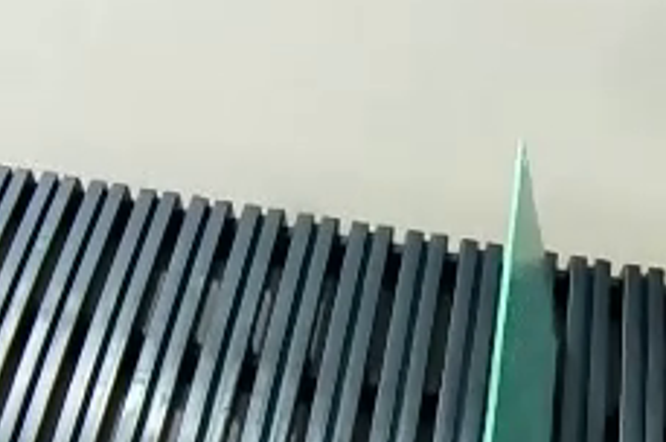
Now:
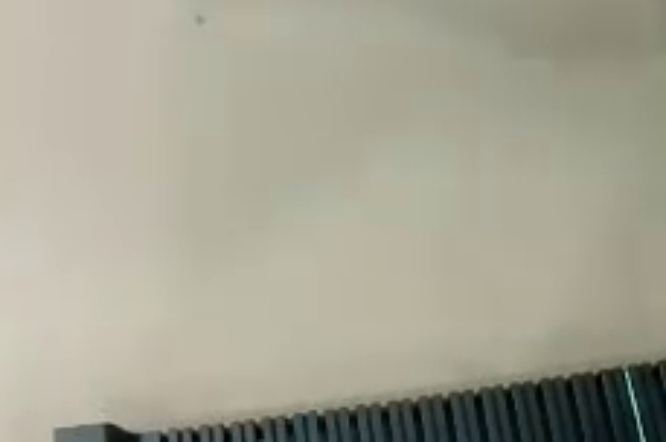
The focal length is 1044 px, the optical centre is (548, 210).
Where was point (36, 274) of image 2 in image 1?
out of view
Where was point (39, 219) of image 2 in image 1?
out of view
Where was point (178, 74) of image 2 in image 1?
out of view
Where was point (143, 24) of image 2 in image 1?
out of view
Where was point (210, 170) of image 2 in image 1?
out of view
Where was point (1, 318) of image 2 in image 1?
out of view
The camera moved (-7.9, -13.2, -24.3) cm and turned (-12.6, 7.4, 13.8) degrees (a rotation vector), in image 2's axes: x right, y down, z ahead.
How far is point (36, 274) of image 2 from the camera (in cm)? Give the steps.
Match in image 1: out of view, so can't triangulate
Estimated depth ≈ 53.5 cm
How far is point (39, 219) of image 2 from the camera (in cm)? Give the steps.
Match in image 1: out of view, so can't triangulate
Estimated depth ≈ 54.9 cm
